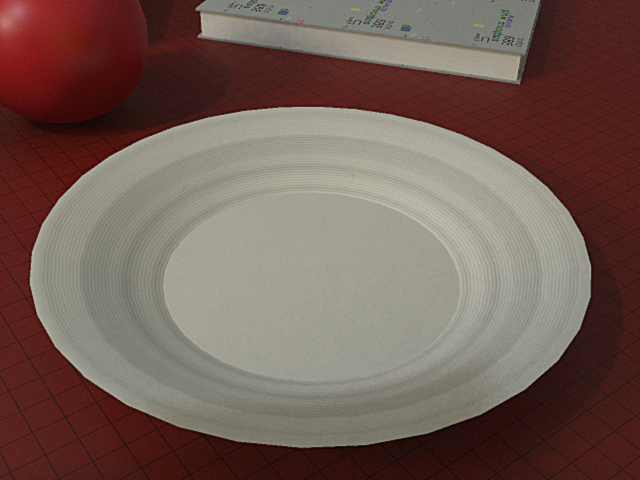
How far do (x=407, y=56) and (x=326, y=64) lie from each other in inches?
1.61

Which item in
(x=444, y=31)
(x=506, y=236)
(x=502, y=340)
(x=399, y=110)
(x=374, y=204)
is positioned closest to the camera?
(x=502, y=340)

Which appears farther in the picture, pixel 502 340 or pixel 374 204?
pixel 374 204

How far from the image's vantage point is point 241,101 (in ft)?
1.213

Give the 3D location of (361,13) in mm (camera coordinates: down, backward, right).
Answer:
(-119, -418, 22)

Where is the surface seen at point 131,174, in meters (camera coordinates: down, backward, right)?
(-0.023, -0.284, -0.067)

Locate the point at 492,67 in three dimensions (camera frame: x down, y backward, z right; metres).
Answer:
(-0.084, -0.390, 0.084)

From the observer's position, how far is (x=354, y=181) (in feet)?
0.991

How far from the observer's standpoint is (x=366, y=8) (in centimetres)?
42.4

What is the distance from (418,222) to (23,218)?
144 millimetres

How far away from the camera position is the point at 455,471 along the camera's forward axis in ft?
0.670

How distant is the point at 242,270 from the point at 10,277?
0.252 feet

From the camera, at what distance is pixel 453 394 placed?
203mm

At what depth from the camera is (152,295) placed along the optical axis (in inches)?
9.80

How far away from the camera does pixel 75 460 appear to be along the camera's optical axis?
0.672 feet

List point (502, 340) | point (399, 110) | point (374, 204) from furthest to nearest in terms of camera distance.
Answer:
point (399, 110) > point (374, 204) > point (502, 340)

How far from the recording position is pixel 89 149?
332mm

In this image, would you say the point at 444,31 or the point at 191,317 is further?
the point at 444,31

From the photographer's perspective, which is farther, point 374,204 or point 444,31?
point 444,31

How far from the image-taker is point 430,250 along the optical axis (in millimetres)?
273

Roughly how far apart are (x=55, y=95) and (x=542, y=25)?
0.276 m

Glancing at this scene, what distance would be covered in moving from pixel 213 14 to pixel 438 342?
255mm

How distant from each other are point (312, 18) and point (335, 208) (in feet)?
0.516
